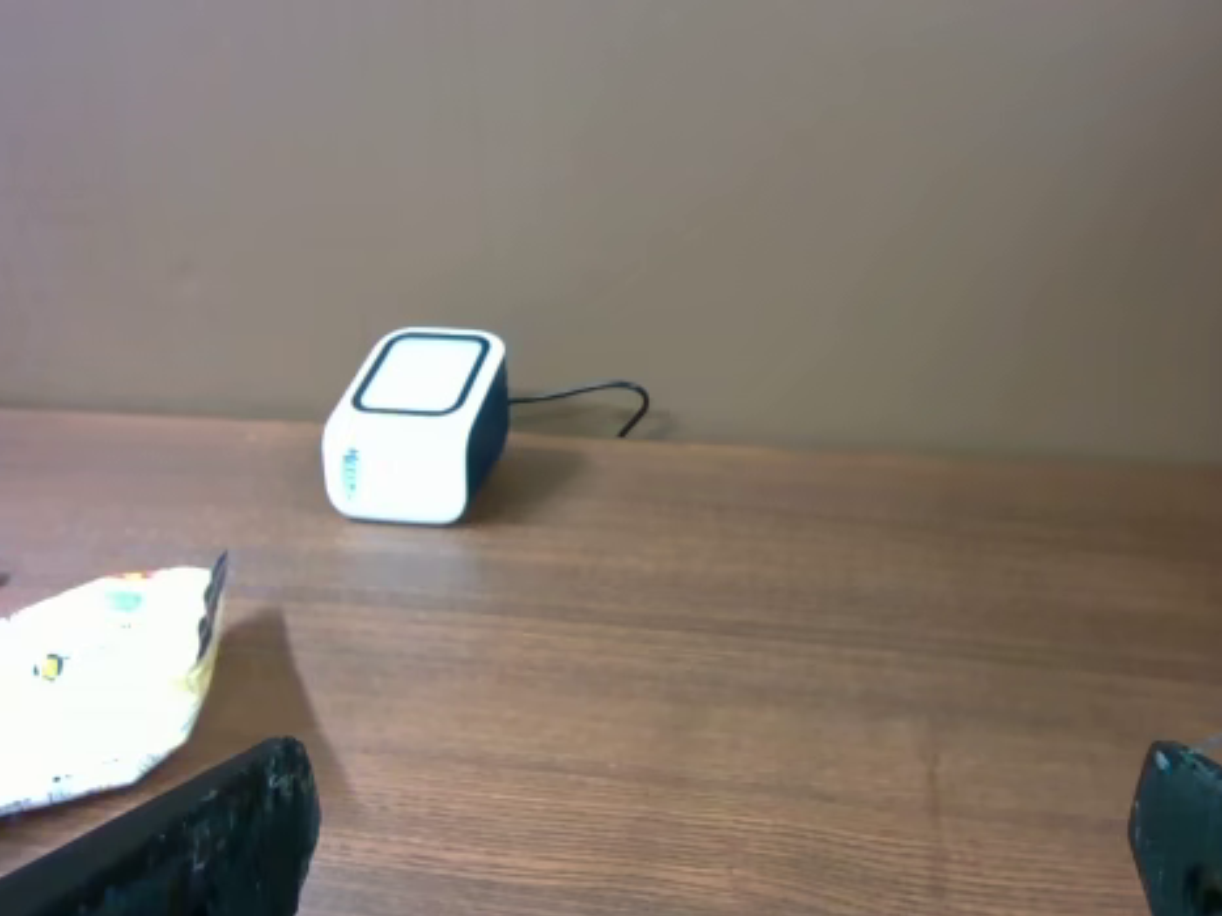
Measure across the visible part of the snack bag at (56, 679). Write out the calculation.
True size ≈ 7.9 cm
Opposite edges: (39, 603), (82, 795)
Size in the image = sqrt((82 - 39)^2 + (795 - 603)^2) = 197 px
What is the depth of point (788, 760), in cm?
35.0
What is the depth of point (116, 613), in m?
0.339
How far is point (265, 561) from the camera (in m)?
0.476
